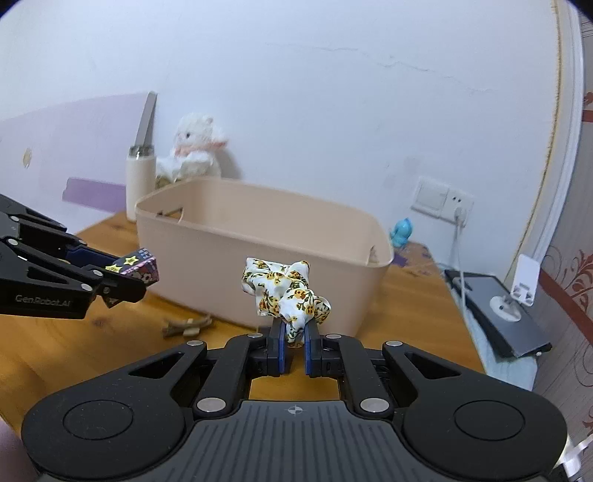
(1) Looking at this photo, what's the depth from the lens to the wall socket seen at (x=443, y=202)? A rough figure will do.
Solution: approx. 66 cm
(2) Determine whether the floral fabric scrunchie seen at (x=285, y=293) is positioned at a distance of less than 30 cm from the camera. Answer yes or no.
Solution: yes
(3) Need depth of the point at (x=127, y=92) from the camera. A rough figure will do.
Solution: approx. 66 cm
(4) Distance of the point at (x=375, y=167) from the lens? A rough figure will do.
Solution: approx. 66 cm
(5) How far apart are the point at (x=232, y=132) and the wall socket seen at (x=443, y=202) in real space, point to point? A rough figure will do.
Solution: approx. 60 cm
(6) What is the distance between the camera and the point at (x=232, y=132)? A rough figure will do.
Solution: approx. 68 cm
